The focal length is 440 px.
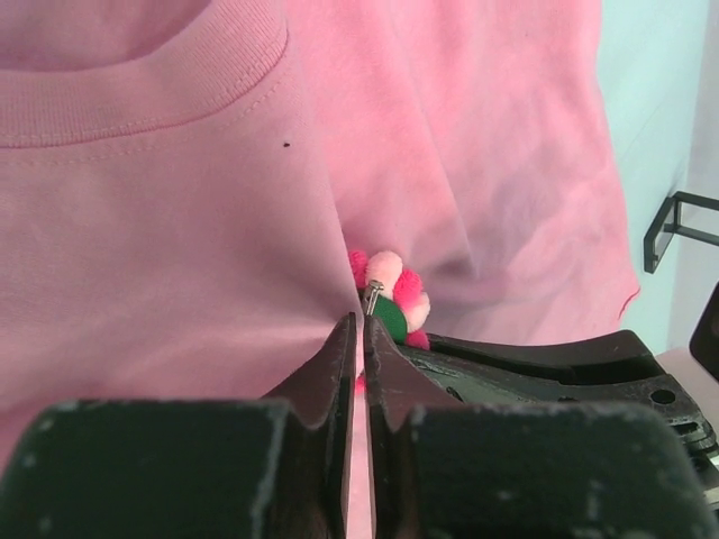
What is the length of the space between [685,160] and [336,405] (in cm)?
63.1

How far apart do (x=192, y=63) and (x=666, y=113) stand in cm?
49.3

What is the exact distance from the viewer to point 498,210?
248mm

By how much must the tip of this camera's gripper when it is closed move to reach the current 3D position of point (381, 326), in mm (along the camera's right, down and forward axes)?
(7, -1, -15)

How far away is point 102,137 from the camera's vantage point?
96mm

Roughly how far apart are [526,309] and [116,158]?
10.95 inches

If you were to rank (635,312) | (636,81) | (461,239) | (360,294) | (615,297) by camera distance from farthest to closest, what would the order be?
(635,312) > (615,297) > (636,81) > (461,239) > (360,294)

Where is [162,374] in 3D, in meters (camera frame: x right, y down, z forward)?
(-0.059, 0.030, 0.128)

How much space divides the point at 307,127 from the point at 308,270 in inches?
1.68

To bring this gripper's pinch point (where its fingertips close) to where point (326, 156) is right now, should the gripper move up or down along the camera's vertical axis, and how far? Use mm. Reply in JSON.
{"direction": "up", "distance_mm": 57}

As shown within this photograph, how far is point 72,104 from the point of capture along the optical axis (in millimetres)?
92

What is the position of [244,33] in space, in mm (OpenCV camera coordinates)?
(-26, -52, 94)

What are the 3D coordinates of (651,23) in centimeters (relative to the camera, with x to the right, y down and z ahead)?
(22.3, -19.4, 33.7)

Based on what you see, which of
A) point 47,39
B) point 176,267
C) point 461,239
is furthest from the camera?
point 461,239

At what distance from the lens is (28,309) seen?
0.322 ft

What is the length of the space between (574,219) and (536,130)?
102 millimetres

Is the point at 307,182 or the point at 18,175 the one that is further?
the point at 307,182

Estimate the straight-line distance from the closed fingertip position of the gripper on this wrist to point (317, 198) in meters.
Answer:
0.049

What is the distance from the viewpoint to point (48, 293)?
100mm

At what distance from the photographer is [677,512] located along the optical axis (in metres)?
0.030

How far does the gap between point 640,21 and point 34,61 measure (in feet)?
1.276

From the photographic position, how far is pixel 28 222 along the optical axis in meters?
0.094

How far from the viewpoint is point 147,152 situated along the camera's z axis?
0.102 meters

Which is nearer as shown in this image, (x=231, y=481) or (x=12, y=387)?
(x=231, y=481)

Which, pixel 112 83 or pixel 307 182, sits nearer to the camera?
pixel 112 83

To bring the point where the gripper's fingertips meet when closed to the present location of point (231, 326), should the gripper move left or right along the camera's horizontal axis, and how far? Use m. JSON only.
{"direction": "left", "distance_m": 0.039}

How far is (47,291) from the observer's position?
0.100 metres
